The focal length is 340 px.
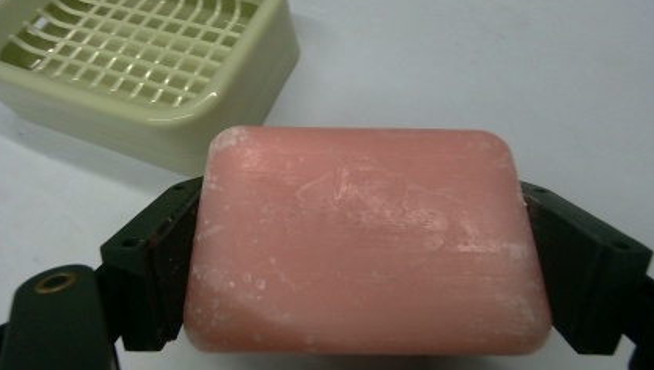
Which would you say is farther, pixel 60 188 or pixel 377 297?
pixel 60 188

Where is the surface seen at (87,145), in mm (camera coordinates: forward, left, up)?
(145, 103, 17)

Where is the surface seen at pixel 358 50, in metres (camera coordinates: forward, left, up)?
(0.158, -0.015, 0.063)

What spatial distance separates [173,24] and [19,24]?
6.5 cm

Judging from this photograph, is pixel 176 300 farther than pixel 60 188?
No

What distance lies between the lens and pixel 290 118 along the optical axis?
0.145m

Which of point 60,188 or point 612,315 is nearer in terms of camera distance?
point 612,315

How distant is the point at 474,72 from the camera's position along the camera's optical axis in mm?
149

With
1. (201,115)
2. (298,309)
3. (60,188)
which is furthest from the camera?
(60,188)

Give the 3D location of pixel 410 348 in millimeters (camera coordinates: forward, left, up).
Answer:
(64, -16, -31)

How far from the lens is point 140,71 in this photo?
14.0 centimetres

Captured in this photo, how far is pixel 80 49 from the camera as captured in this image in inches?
5.77

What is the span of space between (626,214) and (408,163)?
0.325 feet

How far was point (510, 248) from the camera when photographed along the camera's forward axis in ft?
0.226

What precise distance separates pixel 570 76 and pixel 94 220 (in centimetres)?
20.4

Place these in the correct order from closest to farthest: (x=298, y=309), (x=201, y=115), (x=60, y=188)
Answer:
(x=298, y=309) < (x=201, y=115) < (x=60, y=188)

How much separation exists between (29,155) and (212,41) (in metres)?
0.093

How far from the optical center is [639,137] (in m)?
0.132

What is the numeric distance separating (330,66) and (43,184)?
13.1 cm

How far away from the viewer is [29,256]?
0.126 m

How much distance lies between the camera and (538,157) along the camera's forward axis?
13.1 centimetres

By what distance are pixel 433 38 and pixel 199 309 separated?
0.496 feet

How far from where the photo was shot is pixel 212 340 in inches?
2.54
